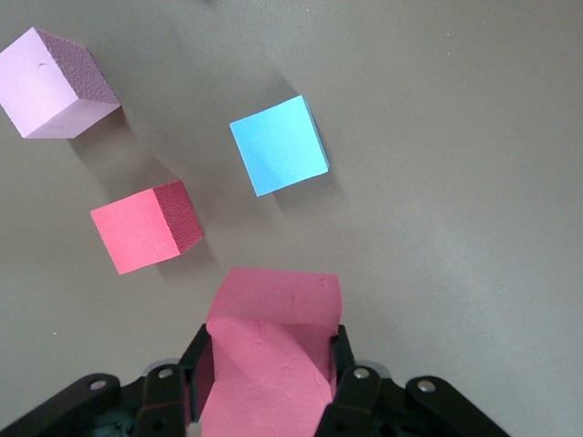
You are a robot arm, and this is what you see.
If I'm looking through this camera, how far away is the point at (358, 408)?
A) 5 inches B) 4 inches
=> B
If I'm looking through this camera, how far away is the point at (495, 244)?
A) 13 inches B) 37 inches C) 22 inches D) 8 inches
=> A
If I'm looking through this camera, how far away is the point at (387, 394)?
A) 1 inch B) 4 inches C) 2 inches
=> B
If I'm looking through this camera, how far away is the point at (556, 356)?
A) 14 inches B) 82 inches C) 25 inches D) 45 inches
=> A
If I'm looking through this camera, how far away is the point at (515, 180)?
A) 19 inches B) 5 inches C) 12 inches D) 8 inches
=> C
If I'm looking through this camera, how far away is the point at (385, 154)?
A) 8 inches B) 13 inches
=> B
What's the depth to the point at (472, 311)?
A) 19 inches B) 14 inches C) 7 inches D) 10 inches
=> B
